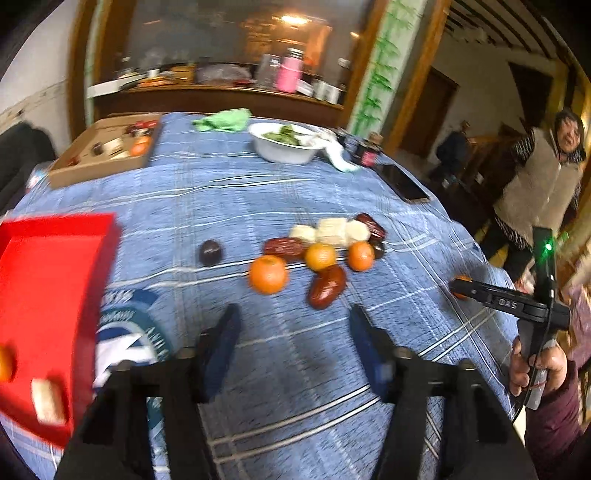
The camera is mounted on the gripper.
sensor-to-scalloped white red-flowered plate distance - not found
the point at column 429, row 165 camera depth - 391 centimeters
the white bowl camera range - 37 centimeters
